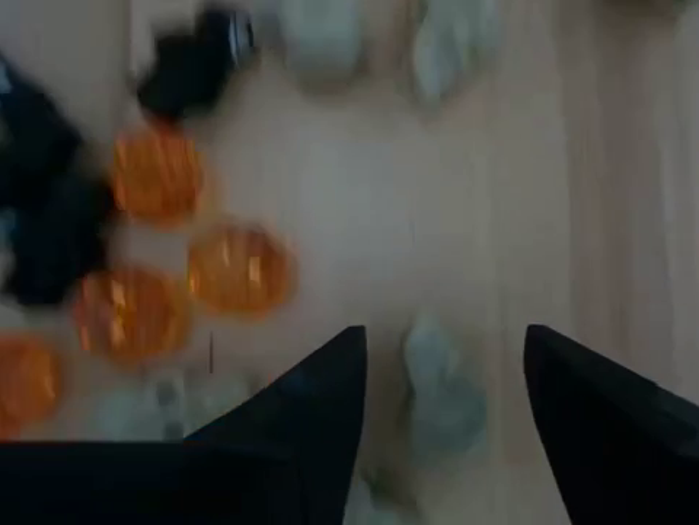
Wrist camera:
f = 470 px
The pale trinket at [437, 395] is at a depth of 4.6 inches.
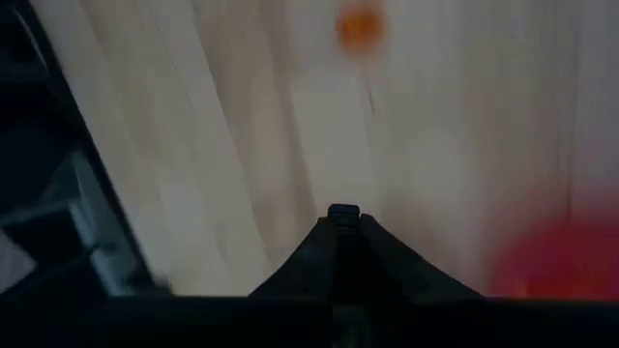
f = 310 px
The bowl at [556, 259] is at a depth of 5.6 inches.
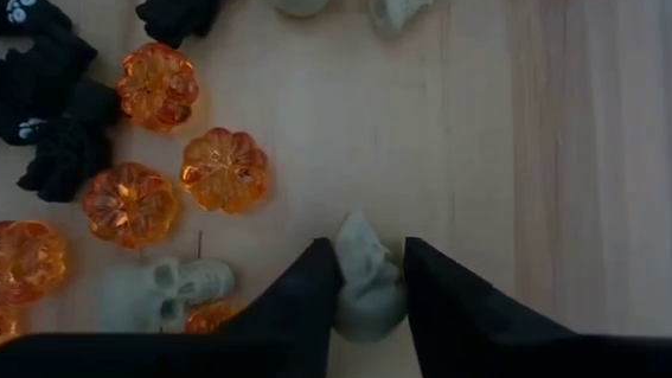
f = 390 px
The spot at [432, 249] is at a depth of 3.9 inches.
